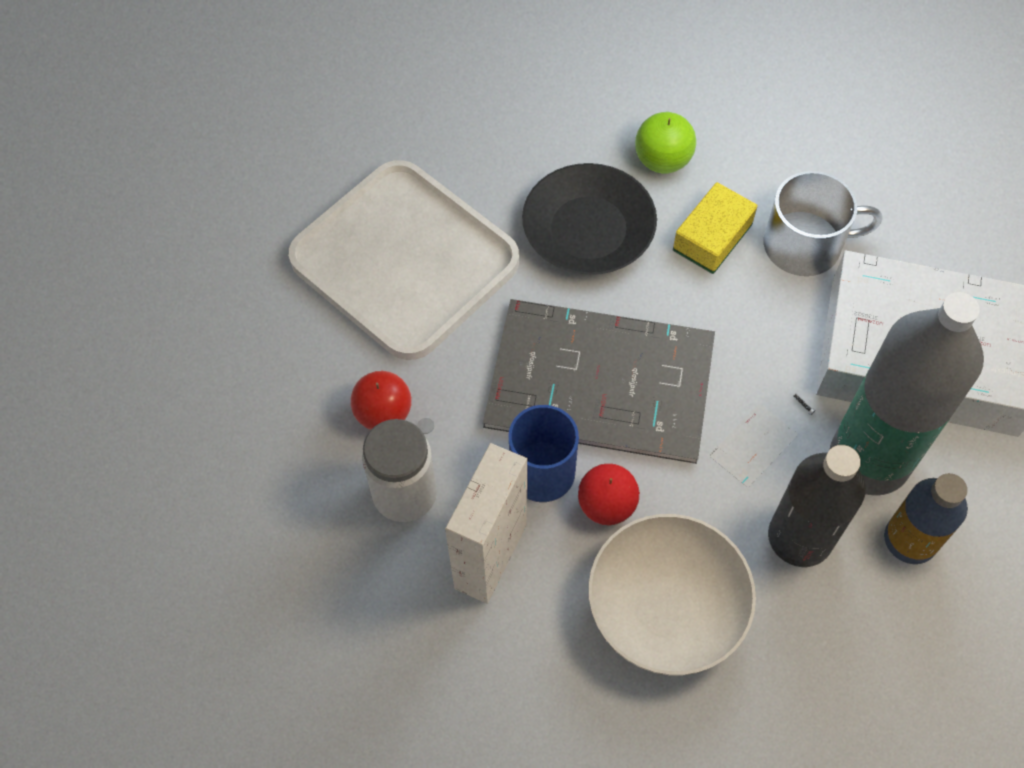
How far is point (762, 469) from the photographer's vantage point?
132.4 cm

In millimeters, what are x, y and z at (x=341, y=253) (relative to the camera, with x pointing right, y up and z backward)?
(-199, 152, -1452)

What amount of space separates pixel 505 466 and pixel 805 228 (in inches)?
21.29

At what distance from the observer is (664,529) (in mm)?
1261

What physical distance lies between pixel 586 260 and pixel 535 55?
32.1cm

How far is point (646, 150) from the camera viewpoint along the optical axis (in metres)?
1.462

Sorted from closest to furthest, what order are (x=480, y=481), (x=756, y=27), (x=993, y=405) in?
(x=480, y=481) → (x=993, y=405) → (x=756, y=27)

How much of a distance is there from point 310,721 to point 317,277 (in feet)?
1.661

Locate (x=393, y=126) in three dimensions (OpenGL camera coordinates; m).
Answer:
(-0.147, 0.319, -1.541)

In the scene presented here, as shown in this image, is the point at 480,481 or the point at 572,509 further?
the point at 572,509

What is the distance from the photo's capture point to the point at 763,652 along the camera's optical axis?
1234 millimetres

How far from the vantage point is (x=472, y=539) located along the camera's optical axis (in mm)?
1108

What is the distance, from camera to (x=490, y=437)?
1.345 metres

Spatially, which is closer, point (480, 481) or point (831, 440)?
point (480, 481)

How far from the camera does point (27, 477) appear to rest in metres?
1.327

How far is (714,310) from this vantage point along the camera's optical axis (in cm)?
141.6

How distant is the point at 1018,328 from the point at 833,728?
1.553 feet
